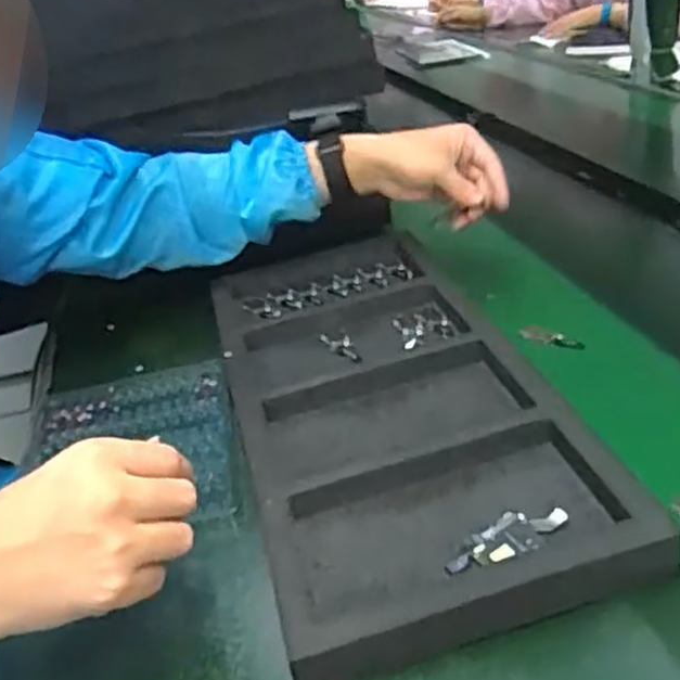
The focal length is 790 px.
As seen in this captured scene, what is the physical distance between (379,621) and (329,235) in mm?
559

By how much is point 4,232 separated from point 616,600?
53.7 centimetres

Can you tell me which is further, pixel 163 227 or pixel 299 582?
pixel 163 227

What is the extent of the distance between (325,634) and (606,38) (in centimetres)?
195.8

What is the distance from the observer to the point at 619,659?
404 millimetres

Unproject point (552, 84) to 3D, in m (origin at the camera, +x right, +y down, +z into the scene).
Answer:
(0.448, -0.541, 1.649)

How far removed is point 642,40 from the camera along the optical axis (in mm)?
1433

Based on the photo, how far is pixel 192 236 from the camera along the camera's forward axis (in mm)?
760

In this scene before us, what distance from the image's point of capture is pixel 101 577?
39.2cm

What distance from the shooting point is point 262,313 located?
0.791m

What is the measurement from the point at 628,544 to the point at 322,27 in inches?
24.96

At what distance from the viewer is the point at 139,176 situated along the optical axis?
28.87 inches

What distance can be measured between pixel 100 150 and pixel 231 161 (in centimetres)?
12.3

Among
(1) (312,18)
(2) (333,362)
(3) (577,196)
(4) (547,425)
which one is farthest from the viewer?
(3) (577,196)

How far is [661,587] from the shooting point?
436mm

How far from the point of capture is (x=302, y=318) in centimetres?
76.2

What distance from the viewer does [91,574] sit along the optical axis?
392 millimetres

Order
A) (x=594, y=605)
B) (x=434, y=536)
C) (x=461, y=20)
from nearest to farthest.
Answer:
(x=594, y=605) < (x=434, y=536) < (x=461, y=20)

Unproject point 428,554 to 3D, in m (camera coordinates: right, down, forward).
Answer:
(0.052, 0.127, 0.476)

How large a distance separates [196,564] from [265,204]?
0.340 metres

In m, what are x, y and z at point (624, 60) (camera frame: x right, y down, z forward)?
(0.575, -0.568, 1.584)

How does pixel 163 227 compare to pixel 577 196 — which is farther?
pixel 577 196
